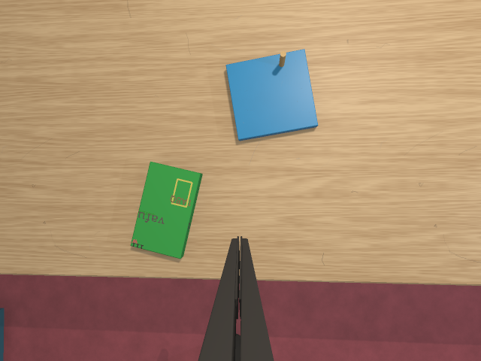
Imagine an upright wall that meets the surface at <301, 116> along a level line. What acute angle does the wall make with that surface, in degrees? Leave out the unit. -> 90
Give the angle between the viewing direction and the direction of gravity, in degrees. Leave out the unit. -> 5
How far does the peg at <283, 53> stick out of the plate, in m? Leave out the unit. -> 0.022
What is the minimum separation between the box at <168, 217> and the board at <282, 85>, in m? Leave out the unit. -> 0.050
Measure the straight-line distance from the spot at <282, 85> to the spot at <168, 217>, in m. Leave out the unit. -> 0.172
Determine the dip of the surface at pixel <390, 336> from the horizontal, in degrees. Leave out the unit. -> 0
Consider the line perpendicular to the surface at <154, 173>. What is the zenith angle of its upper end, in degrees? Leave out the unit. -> 0
